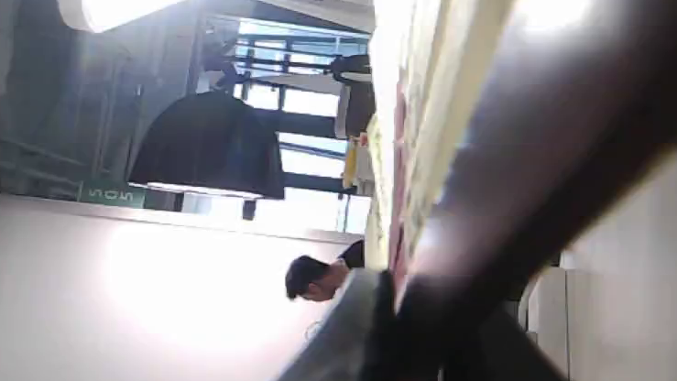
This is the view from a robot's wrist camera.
<question>Does the camera see the spot at <137, 244> from a shorter distance than the spot at <255, 91>? Return JSON.</question>
<answer>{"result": true}</answer>
<question>Camera distance of the spot at <20, 93>, in metres? Return JSON.</question>
<answer>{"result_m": 4.82}</answer>
<question>Checking: how far is the spot at <28, 344> from my camera right now, in metres? Return JSON.</question>
<answer>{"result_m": 4.21}</answer>
<question>How far does the spot at <28, 344> sit from the spot at <20, 93>, in metres? Return JSON.</question>
<answer>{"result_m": 1.44}</answer>
